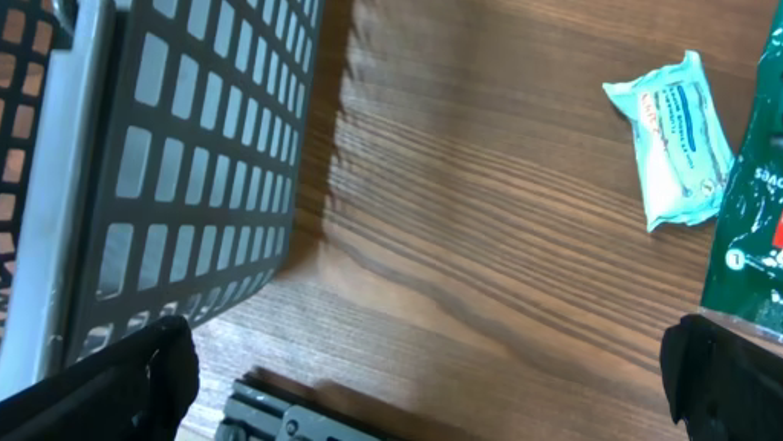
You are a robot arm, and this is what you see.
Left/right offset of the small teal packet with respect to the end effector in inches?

7 to the right

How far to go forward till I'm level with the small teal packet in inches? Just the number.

10

